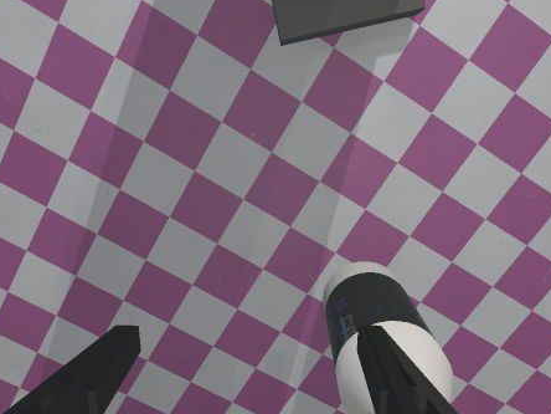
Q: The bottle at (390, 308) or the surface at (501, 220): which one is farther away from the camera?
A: The surface at (501, 220)
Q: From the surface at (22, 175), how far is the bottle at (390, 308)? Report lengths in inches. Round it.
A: 8 inches
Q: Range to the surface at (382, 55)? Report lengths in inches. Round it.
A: 7 inches
